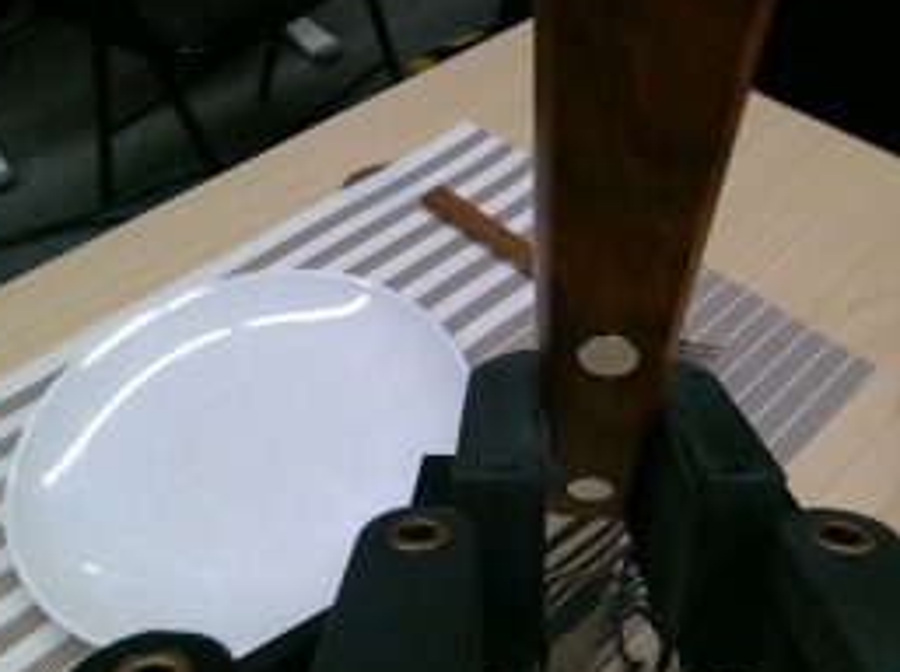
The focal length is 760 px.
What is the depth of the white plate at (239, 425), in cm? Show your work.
True span ~ 19.5 cm
Edge pixels: (82, 636), (357, 282)
Span in pixels = sqrt((357 - 82)**2 + (636 - 282)**2) = 448 px
Depth = focal length * true span / span in pixels = 760 * 19.5 / 448 = 33.1 cm
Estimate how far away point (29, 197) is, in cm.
144.5
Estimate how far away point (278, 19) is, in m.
1.116
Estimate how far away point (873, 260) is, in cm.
41.5
